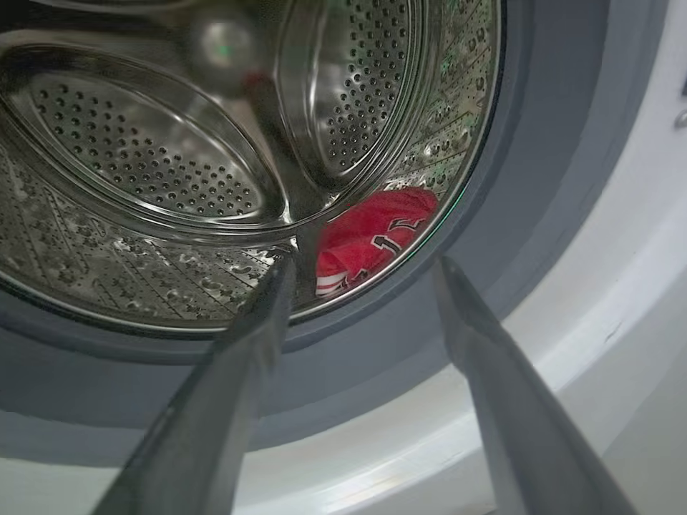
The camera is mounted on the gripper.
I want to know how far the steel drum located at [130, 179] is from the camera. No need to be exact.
Roughly 0.48m.
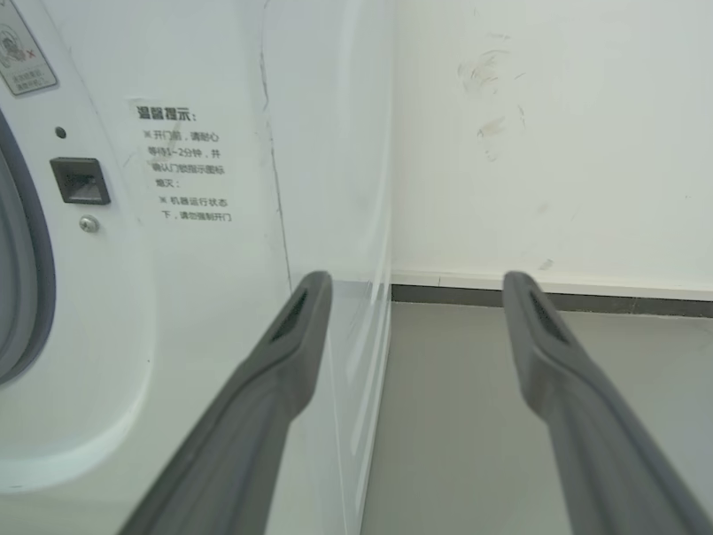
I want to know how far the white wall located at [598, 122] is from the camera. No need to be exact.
Roughly 0.69m.
